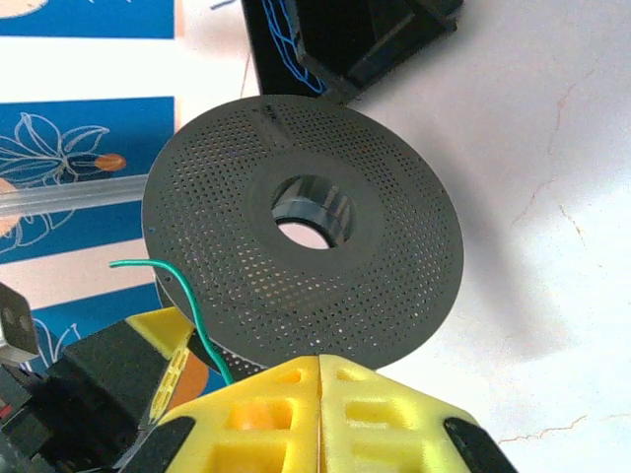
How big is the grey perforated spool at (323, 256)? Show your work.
Physical size ≈ 18.8 cm
Opposite edges: (213, 109), (399, 358)
Size in the image = sqrt((399 - 213)^2 + (358 - 109)^2) = 311 px
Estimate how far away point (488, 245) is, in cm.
29.3
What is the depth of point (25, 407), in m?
0.173
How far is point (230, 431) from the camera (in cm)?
6.0
